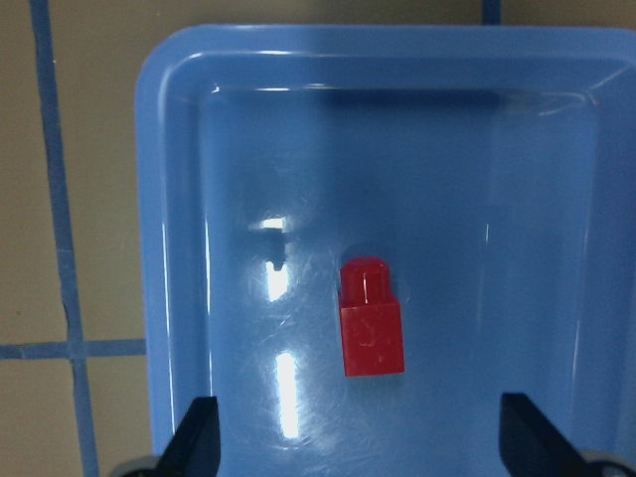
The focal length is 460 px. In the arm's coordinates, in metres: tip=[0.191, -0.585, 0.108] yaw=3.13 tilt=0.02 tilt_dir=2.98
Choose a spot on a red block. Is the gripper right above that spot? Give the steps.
Red block: at (370, 307)
Where the gripper would land: (343, 335)
Error right in the picture ≈ 0.014 m
Error up in the picture ≈ 0.014 m
Picture right, in the arm's axes = (cos(yaw), sin(yaw)) = (cos(3.13), sin(3.13)) = (-1.000, 0.012)
Picture up, in the arm's axes = (-sin(yaw), cos(yaw)) = (-0.012, -1.000)
Move = error right × picture right + error up × picture up = 0.014 × (-1.000, 0.012) + 0.014 × (-0.012, -1.000) = (-0.014, -0.014) m
Target = tip + move = (0.191, -0.585) + (-0.014, -0.014) = (0.177, -0.599) m
Length of the move = √((-0.014)² + (-0.014)²) = 0.01980 m
Lined up (within 0.02 m)? 0.01980 < 0.02, so yes
